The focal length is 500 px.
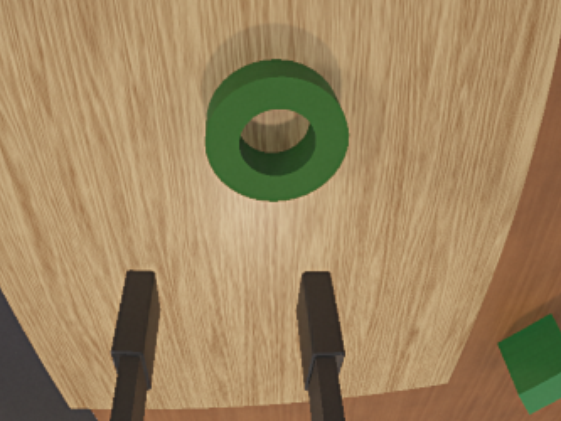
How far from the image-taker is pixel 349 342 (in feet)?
1.07

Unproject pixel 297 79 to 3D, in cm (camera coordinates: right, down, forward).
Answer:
(0.7, -5.0, 18.8)

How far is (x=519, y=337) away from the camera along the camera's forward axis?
34.3 cm

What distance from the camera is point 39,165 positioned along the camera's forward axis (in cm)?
22.0

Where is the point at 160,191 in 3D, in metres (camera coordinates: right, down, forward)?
(-0.058, -0.009, 0.237)

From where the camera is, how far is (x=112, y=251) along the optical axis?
0.847ft

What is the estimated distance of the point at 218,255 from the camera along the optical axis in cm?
26.6

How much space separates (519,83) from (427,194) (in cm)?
7.5

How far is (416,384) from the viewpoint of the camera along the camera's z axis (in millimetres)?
375

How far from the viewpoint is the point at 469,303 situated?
317mm

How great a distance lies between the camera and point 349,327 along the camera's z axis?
317 mm
